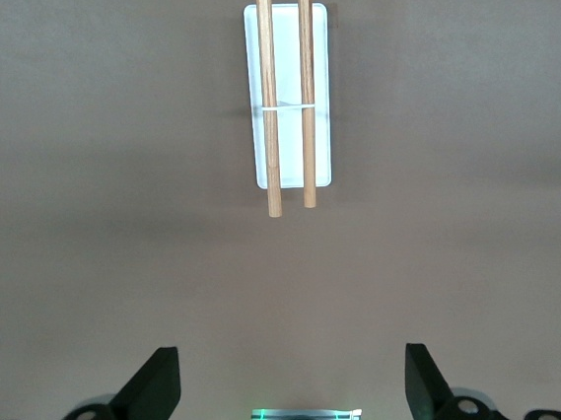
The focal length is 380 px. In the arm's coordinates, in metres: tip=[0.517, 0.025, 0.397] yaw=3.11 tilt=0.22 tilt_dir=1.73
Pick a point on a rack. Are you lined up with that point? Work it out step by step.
Rack: at (289, 96)
Where the gripper would land: (298, 169)
Offset right in the image ≈ -0.009 m
Offset up in the image ≈ 0.097 m
Image right, in the arm's axes = (cos(yaw), sin(yaw)) = (cos(3.11), sin(3.11)) = (-1.000, 0.032)
Image up, in the arm's axes = (-sin(yaw), cos(yaw)) = (-0.032, -1.000)
Move = offset right × image right + offset up × image up = -0.009 × (-1.000, 0.032) + 0.097 × (-0.032, -1.000) = (0.006, -0.097) m
New position = tip + move = (0.517, 0.025) + (0.006, -0.097) = (0.523, -0.072) m
Distance to move = √(0.006² + (-0.097)²) = 0.097 m
Lined up (within 0.02 m)? 0.097 ≥ 0.02, so no
